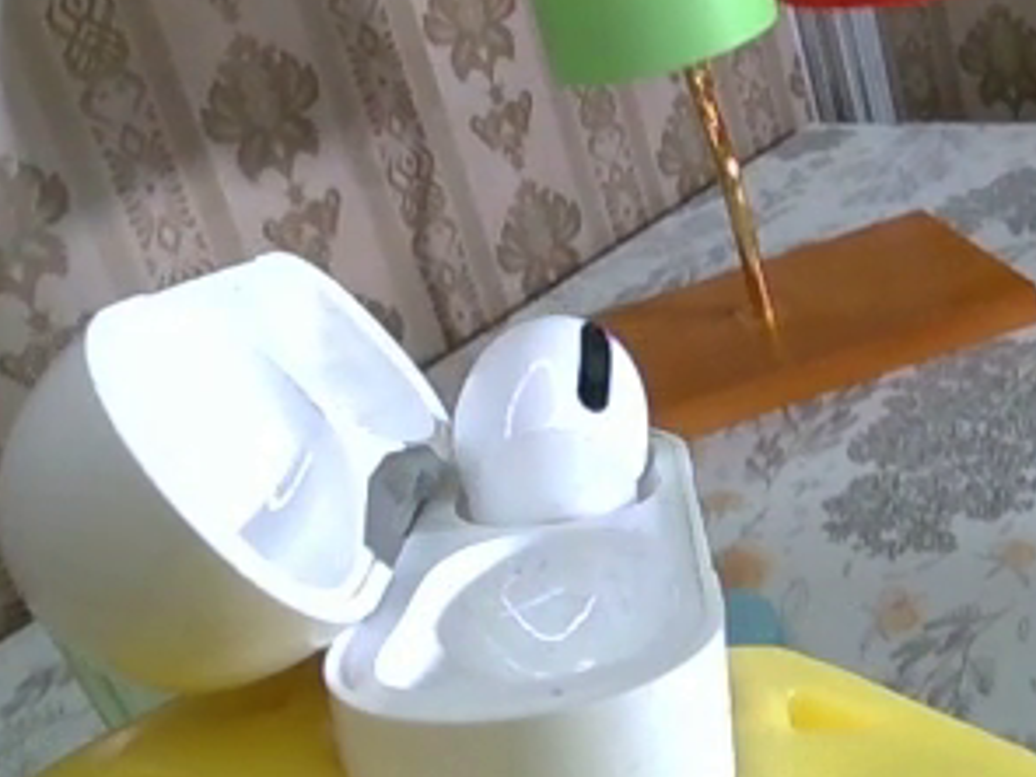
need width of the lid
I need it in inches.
0.8

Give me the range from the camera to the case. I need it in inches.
2.4

